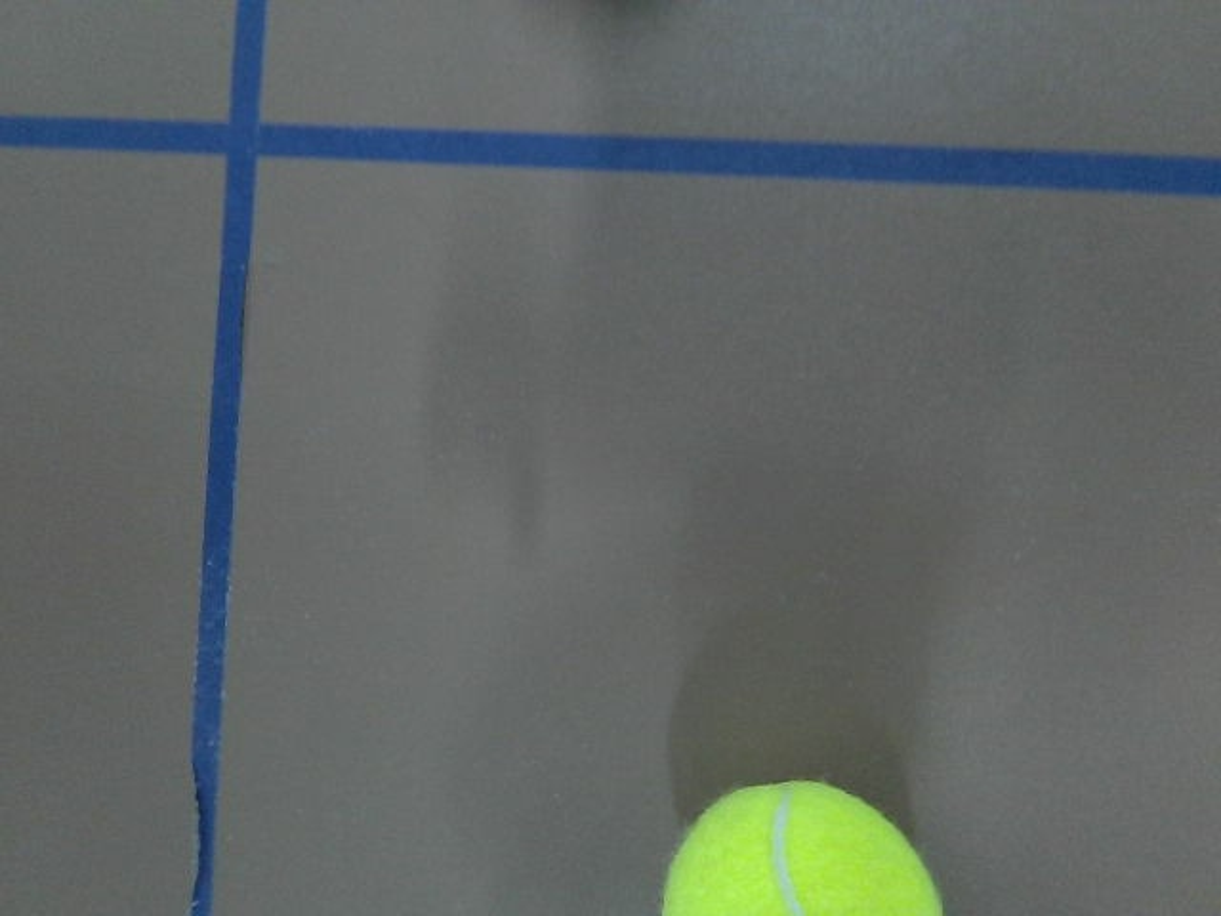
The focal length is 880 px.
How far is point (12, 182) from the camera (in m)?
0.267
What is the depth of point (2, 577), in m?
0.278
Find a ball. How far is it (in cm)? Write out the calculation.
Pixel: (786, 848)
Endpoints: (680, 849), (910, 849)
Apparent span = 910 - 680 = 230 px
True span ~ 5.8 cm
Distance from the camera = focal length * true span / apparent span = 880 * 5.8 / 230 = 22.2 cm
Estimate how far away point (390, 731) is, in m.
0.267
